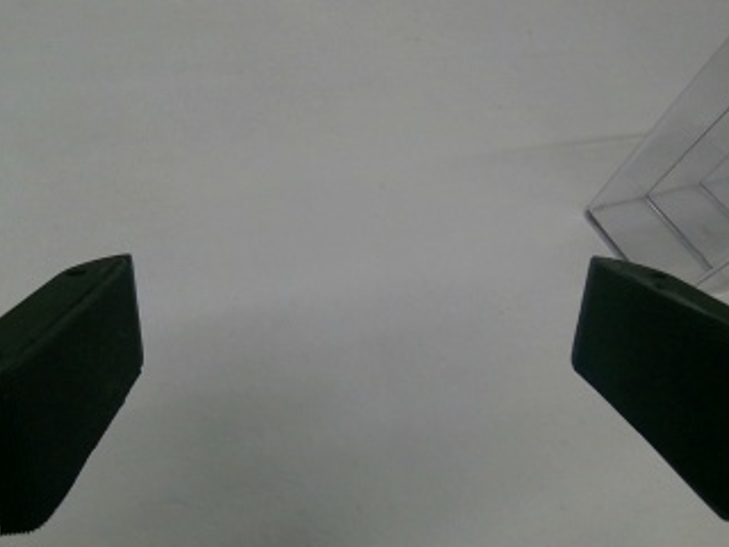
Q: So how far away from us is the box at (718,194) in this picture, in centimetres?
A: Approximately 19.8 centimetres.
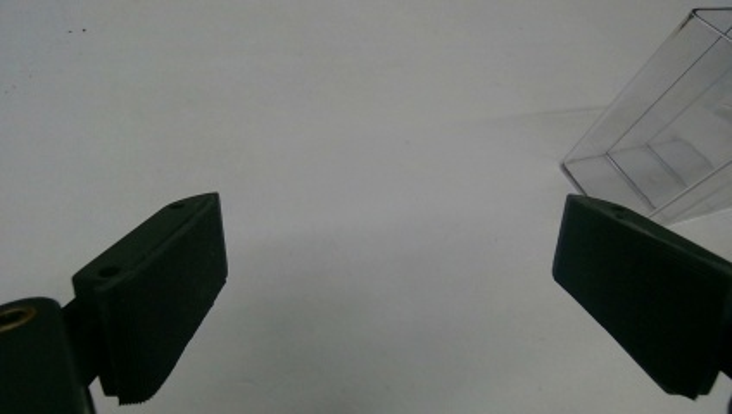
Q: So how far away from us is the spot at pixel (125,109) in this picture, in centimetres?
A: Approximately 20.8 centimetres.
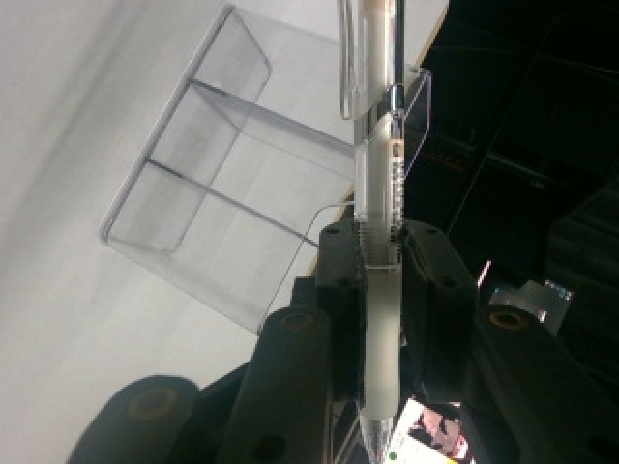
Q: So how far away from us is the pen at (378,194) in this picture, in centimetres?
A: Approximately 8.1 centimetres.
